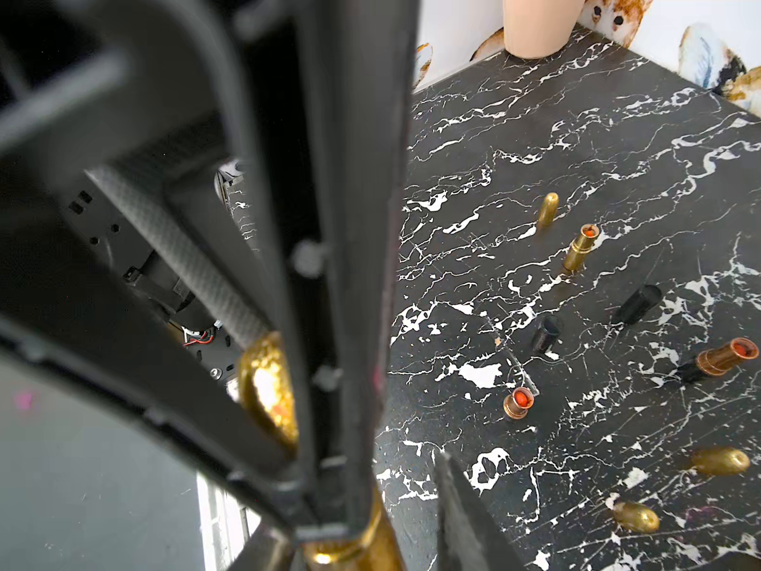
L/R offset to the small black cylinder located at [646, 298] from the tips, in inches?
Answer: 9.8 inches to the right
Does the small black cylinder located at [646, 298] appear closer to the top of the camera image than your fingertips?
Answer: Yes
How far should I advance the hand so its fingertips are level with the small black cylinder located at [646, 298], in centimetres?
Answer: Approximately 20.3 centimetres
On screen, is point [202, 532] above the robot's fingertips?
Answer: No
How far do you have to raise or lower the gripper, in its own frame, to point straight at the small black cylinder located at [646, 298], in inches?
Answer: 2.1 inches down
